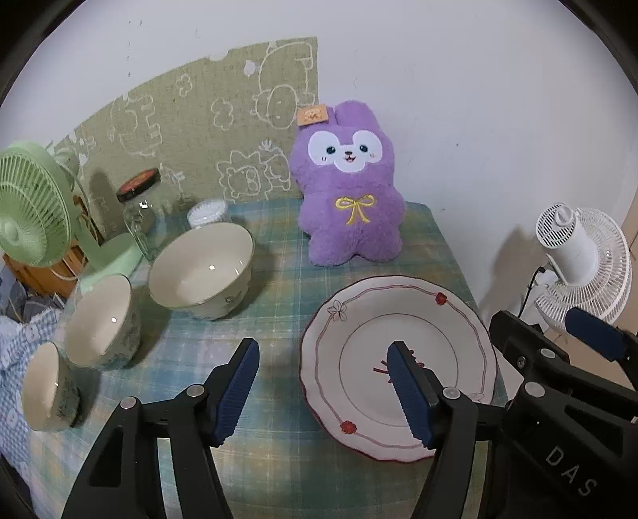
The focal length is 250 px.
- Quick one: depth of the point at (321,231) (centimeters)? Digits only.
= 27.7
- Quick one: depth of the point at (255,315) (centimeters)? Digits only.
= 26.1
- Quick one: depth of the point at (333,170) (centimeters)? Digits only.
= 25.6
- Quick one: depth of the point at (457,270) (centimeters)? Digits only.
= 28.8
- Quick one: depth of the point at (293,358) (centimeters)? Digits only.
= 22.6
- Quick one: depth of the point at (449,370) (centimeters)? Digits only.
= 19.7
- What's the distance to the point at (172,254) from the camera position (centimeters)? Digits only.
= 24.8
